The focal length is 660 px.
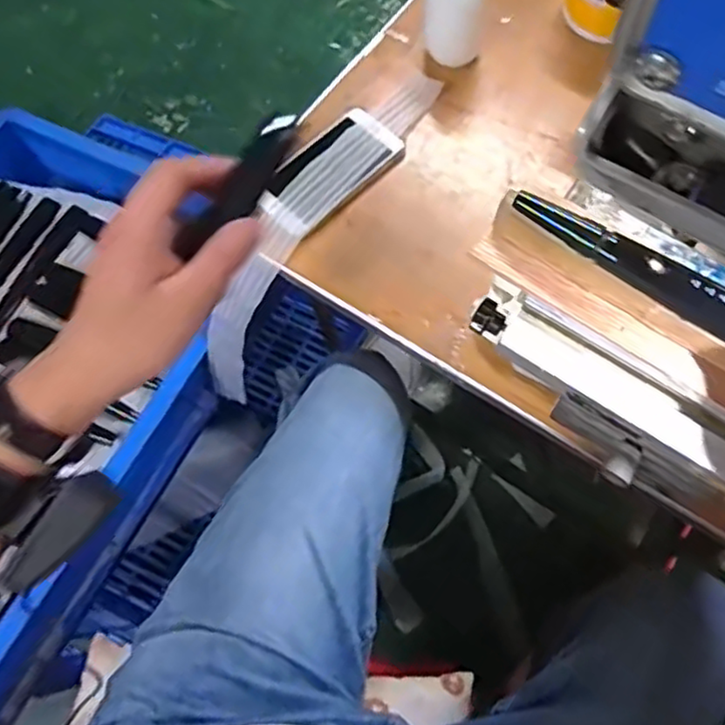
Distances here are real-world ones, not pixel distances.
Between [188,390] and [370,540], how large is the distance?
11.75 inches

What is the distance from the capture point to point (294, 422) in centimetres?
65.3

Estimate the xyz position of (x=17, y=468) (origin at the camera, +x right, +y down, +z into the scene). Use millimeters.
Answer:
(-185, 54, 402)

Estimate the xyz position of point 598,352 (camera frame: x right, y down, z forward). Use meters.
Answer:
(0.141, -0.006, 0.382)

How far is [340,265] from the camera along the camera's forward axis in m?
0.644

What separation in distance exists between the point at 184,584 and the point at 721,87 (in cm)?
58.5

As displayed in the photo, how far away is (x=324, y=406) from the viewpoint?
63.1 centimetres

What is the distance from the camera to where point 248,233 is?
40.5 cm

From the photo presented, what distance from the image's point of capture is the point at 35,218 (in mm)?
829

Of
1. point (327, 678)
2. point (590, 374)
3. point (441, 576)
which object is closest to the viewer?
point (590, 374)

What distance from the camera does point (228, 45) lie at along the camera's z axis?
64.57 inches

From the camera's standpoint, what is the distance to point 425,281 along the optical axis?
2.113 feet

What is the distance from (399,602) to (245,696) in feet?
2.116

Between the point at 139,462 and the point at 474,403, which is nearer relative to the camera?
the point at 139,462

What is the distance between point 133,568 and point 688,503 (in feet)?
3.124

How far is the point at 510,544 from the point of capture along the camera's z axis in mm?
1220

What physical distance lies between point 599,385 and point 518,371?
23.3 cm

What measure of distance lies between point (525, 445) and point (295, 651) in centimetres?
72.0

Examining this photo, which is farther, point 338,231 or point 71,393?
point 338,231

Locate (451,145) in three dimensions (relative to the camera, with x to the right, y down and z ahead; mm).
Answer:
(98, -237, 689)

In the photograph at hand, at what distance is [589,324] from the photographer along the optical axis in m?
0.371

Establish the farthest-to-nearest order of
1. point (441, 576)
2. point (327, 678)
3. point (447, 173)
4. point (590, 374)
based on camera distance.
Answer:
point (441, 576) > point (447, 173) > point (327, 678) > point (590, 374)

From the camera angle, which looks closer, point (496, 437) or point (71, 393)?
point (71, 393)
